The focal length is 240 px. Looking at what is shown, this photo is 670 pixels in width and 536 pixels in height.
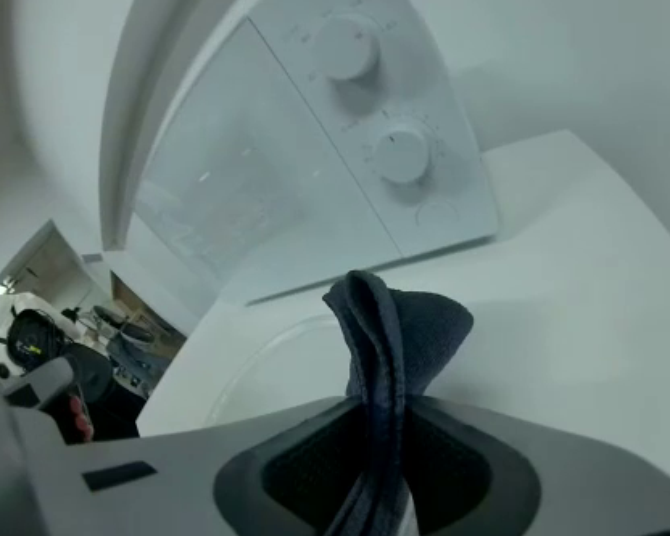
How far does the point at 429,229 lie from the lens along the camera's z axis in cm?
20.3

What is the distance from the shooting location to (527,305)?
5.59 inches

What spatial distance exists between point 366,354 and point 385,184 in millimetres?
142

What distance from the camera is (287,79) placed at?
15.4cm

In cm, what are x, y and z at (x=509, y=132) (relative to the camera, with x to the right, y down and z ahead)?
(34.9, -29.0, 38.6)

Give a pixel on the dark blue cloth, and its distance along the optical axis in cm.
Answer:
(387, 335), 9.1 cm

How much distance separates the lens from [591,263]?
122mm

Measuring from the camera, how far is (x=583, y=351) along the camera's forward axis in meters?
0.095

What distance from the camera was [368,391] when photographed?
0.086 meters

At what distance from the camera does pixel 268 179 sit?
226 mm

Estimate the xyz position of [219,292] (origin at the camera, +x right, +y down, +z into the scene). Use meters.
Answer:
(-0.211, 0.043, 0.438)

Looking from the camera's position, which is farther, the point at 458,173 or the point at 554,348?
the point at 458,173

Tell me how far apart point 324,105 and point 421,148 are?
2.99 inches

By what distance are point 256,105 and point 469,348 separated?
249 mm

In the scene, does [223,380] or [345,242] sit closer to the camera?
[345,242]

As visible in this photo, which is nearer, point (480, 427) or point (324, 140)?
point (480, 427)

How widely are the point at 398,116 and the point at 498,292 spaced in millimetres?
153

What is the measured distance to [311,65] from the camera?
0.464 feet
